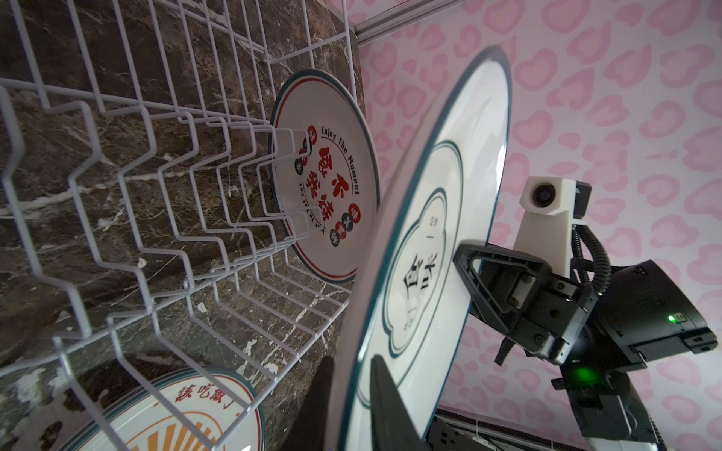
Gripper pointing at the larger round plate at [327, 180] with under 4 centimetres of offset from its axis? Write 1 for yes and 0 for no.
1
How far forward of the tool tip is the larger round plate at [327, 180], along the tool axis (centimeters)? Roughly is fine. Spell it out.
Twenty centimetres.
